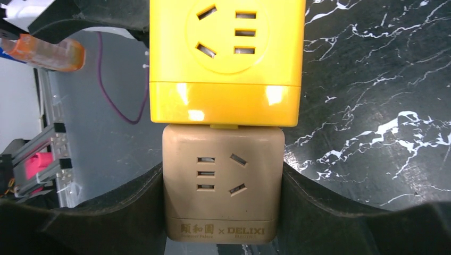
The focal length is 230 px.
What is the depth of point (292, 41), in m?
0.086
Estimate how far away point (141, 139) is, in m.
0.518
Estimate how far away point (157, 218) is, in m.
0.097
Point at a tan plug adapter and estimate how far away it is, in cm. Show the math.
Position in the image: (223, 163)
Edge pixels: (164, 182), (280, 186)
Size in pixels = √((280 - 164)² + (186 - 182)²) = 116 px
Physical size ≈ 5.2 cm
Depth = focal length × physical size / size in pixels = 230 × 5.2 / 116 = 10.3 cm
